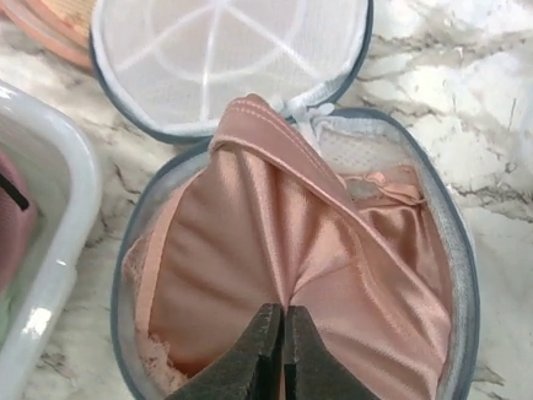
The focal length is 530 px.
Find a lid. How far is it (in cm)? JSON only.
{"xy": [225, 25], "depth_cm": 28.2}
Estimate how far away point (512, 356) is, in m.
0.35
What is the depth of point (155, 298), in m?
0.18
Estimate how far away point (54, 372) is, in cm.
34.4
